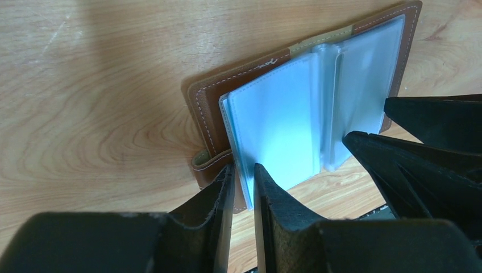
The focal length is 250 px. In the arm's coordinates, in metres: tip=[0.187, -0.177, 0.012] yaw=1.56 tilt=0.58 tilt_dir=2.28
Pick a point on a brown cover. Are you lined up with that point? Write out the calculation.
Brown cover: at (206, 90)
Spot straight below the gripper: (243, 167)
Offset right in the picture ≈ -0.018 m
Offset up in the picture ≈ 0.049 m
Picture right, in the arm's axes = (cos(yaw), sin(yaw)) = (cos(1.56), sin(1.56)) = (0.011, 1.000)
Picture up, in the arm's axes = (-sin(yaw), cos(yaw)) = (-1.000, 0.011)
Move = offset right · picture right + offset up · picture up = -0.018 · (0.011, 1.000) + 0.049 · (-1.000, 0.011) = (-0.049, -0.017) m
Target = tip + move = (0.187, -0.177) + (-0.049, -0.017) = (0.138, -0.194) m
Distance to move = √((-0.049)² + (-0.017)²) = 0.052 m
Lined up (within 0.02 m)? 0.052 ≥ 0.02, so no
